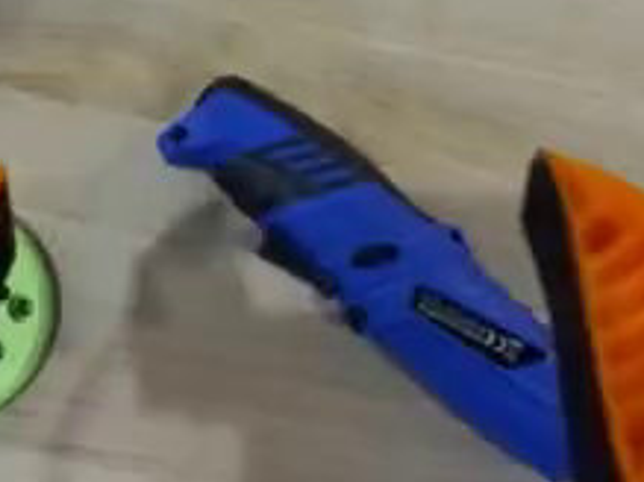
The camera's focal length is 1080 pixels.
the surface at column 4, row 433 camera range = 0.419 m.
the surface at column 516, row 107 to the surface at column 4, row 433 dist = 0.241 m.
the surface at column 313, row 60 range from camera = 0.436 m.
